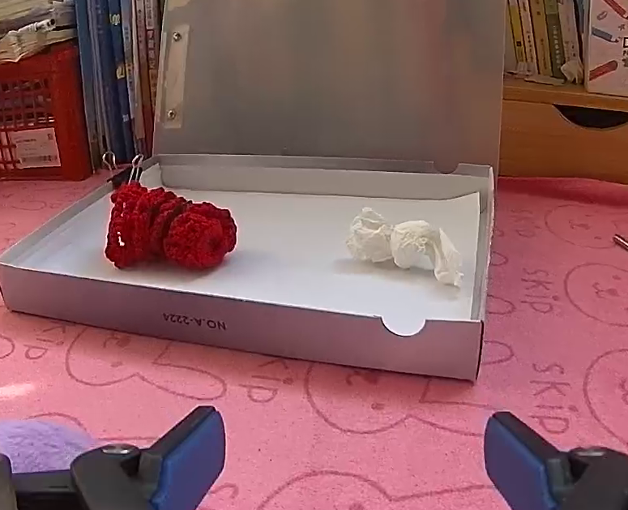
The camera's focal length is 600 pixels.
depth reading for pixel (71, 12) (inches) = 21.3
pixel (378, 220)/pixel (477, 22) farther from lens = pixel (477, 22)
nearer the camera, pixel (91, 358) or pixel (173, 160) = pixel (91, 358)
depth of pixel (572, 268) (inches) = 15.1
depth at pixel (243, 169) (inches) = 20.5
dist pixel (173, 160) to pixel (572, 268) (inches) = 13.9
